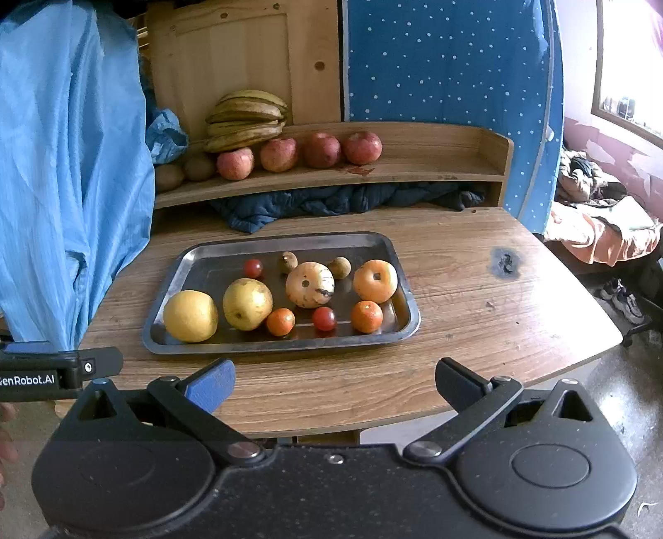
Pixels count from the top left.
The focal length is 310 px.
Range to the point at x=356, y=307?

31.5 centimeters, roughly.

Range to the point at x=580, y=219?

110.5 centimeters, roughly.

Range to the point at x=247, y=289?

29.7 centimeters, roughly.

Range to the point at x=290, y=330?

30.7 centimeters, roughly.

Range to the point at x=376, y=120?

52.7 centimeters, roughly.

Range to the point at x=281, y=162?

48.2 centimeters, roughly.

